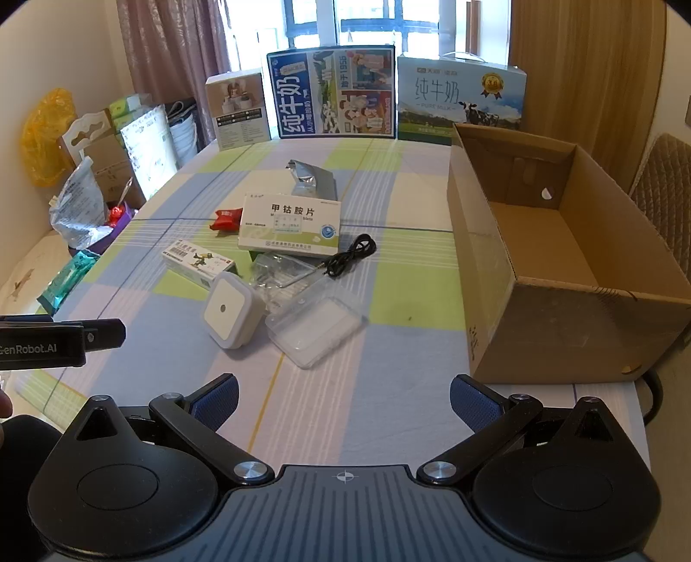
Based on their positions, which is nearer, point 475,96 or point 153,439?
point 153,439

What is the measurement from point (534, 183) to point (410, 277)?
28.6 centimetres

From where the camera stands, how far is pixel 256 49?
2012mm

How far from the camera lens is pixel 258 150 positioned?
67.9 centimetres

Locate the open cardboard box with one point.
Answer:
[575,277]

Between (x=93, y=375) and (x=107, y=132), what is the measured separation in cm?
143.2

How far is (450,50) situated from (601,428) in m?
1.74

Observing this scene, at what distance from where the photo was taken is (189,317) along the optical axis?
1.182 ft

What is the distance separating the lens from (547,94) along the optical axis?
1.893ft

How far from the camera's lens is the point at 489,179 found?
45.3 centimetres

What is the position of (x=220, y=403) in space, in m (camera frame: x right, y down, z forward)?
(-0.044, 0.037, 0.105)

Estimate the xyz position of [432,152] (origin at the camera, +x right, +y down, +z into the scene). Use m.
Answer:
(0.189, -0.313, 0.622)

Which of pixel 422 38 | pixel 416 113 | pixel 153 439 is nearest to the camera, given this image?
pixel 153 439

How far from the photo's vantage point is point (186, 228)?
49.2cm

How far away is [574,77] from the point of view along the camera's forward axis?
513mm

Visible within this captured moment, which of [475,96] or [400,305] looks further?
[475,96]

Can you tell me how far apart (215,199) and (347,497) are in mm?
593

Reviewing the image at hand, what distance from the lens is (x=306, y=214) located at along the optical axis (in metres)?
0.39
